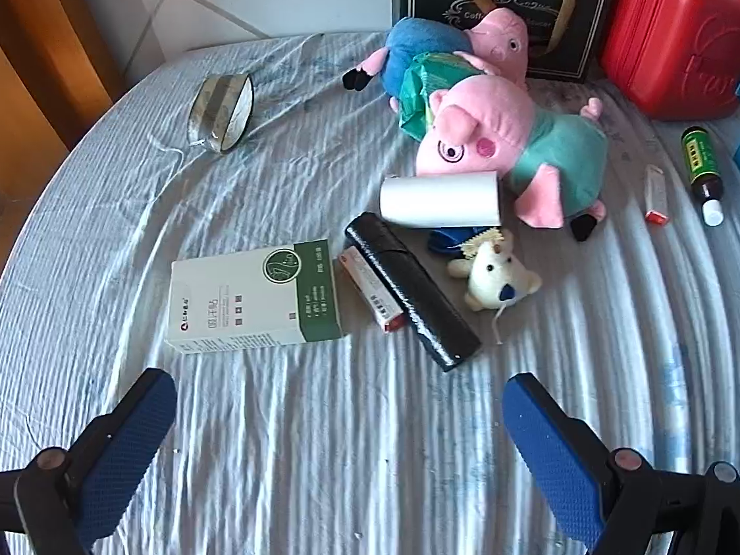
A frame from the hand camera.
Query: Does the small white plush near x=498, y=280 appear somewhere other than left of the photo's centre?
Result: Yes.
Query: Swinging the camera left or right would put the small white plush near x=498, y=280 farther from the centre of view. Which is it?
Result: Left.
